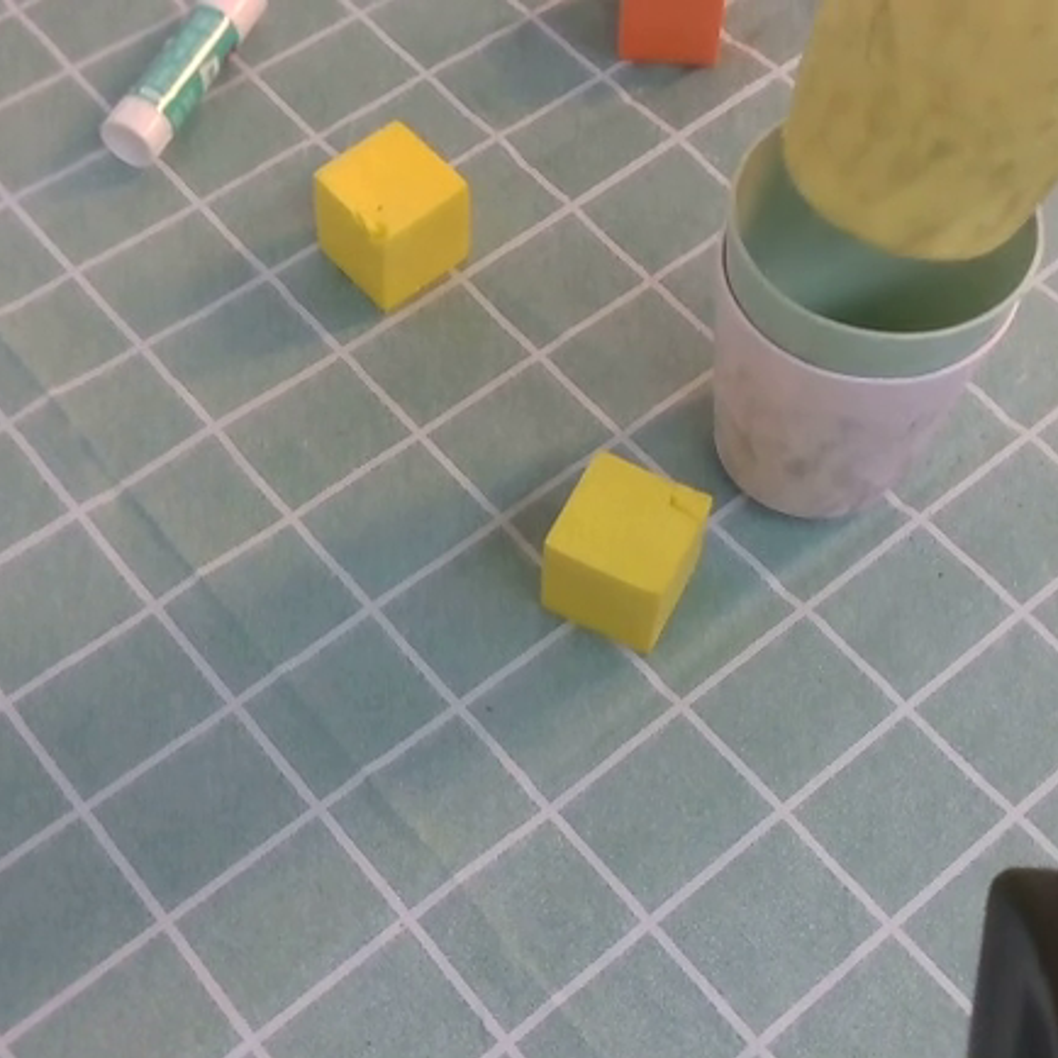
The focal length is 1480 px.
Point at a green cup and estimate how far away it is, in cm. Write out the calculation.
Position in the image: (859, 310)
Edges: (729, 224), (1008, 318)
Apparent size = √((1008 - 729)² + (318 - 224)²) = 294 px
Actual size ≈ 7.0 cm
Depth = focal length · actual size / apparent size = 1480 · 7.0 / 294 = 35.2 cm
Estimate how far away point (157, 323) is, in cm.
47.3
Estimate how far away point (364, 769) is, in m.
0.40
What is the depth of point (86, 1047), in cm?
36.6
